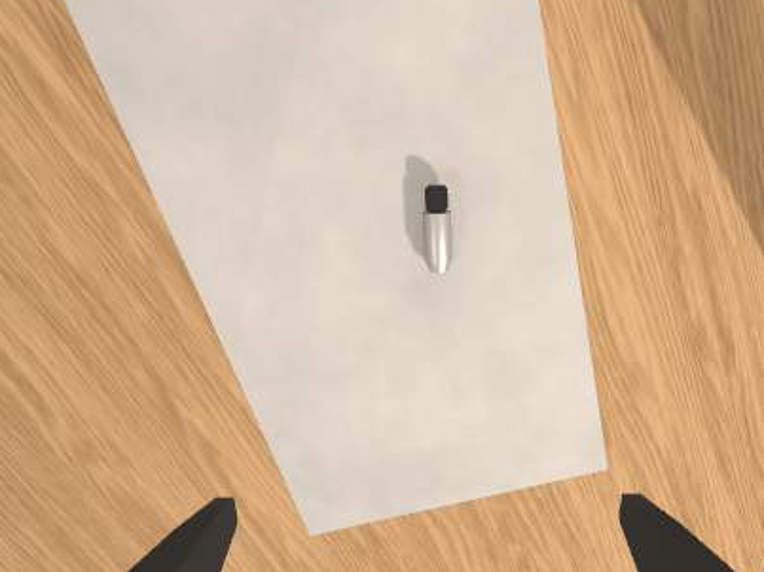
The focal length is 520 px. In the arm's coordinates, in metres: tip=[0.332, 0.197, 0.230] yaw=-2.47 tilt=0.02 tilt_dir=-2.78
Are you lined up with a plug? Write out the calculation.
Plug: at (436, 230)
Going straight down, the gripper lands at: (421, 271)
Gap right in the picture ≈ 0.009 m
Gap up in the picture ≈ 0.027 m
Picture right, in the arm's axes = (cos(yaw), sin(yaw)) = (cos(-2.47), sin(-2.47)) = (-0.783, -0.622)
Picture up, in the arm's axes = (-sin(yaw), cos(yaw)) = (0.622, -0.783)
Move = gap right × picture right + gap up × picture up = 0.009 × (-0.783, -0.622) + 0.027 × (0.622, -0.783) = (0.010, -0.027) m
Target = tip + move = (0.332, 0.197) + (0.010, -0.027) = (0.342, 0.170) m
Distance to move = √(0.010² + (-0.027)²) = 0.029 m
Lined up (within 0.02 m)? 0.029 ≥ 0.02, so no
